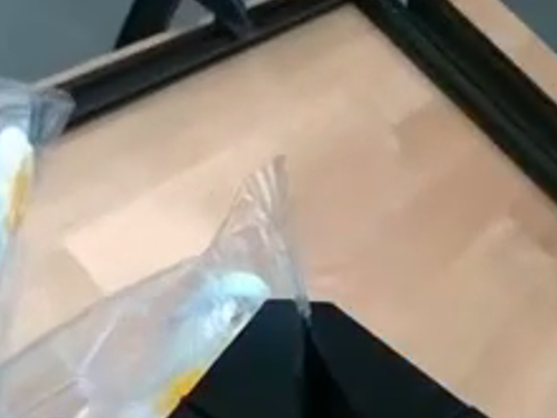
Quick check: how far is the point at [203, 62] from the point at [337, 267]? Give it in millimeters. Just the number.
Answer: 155
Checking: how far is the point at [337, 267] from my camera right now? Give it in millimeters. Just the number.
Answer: 480
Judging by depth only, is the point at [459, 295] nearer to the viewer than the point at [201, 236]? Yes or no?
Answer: No.
